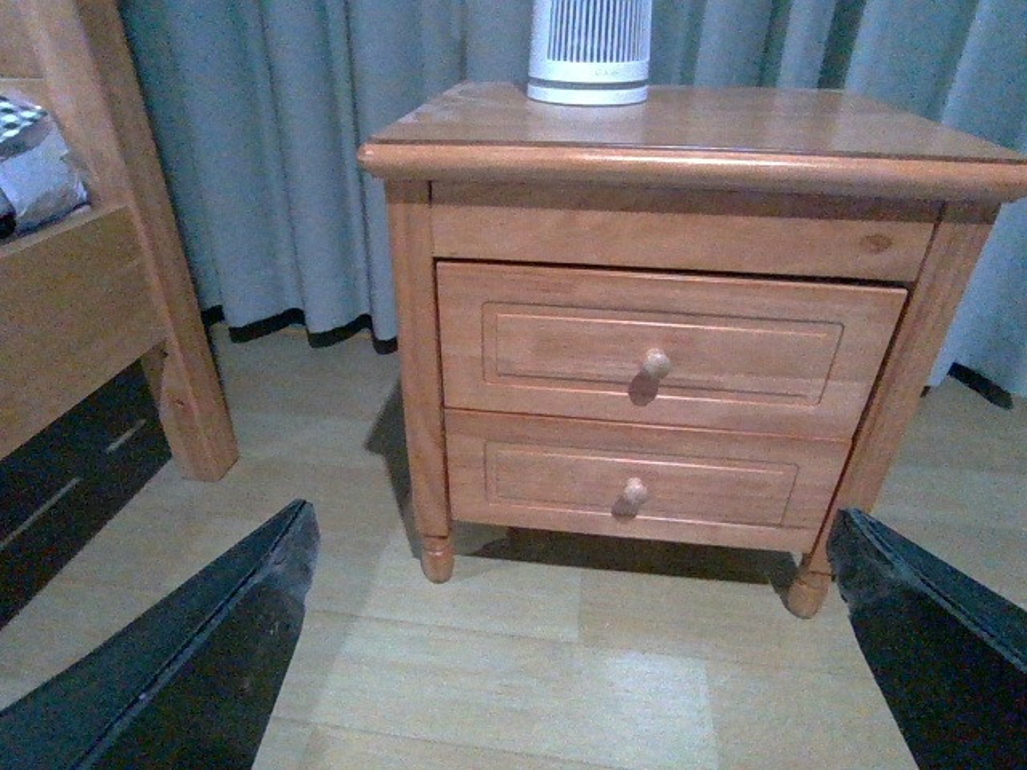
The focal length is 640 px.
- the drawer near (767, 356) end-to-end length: 36 centimetres
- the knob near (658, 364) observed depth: 52 centimetres
